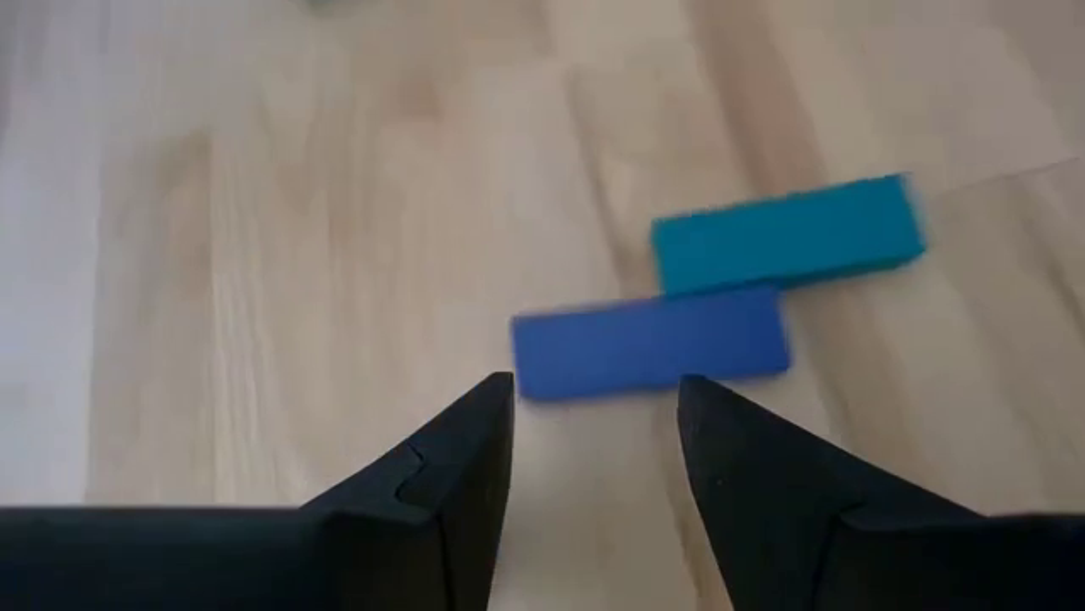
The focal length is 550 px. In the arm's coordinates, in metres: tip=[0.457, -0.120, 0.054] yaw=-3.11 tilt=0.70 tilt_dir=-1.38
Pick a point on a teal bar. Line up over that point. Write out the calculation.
Teal bar: pixel (838, 231)
Going straight down, the gripper lands at: (607, 438)
Gap right in the image ≈ 0.067 m
Gap up in the image ≈ 0.052 m
Image right, in the arm's axes = (cos(yaw), sin(yaw)) = (cos(-3.11), sin(-3.11)) = (-1.000, -0.032)
Image up, in the arm's axes = (-sin(yaw), cos(yaw)) = (0.032, -1.000)
Move = gap right * image right + gap up * image up = 0.067 * (-1.000, -0.032) + 0.052 * (0.032, -1.000) = (-0.065, -0.054) m
Target = tip + move = (0.457, -0.120) + (-0.065, -0.054) = (0.392, -0.174) m
Length of the move = sqrt((-0.065)^2 + (-0.054)^2) = 0.085 m
Lined up already (within 0.02 m)? 0.085 >= 0.02, so no
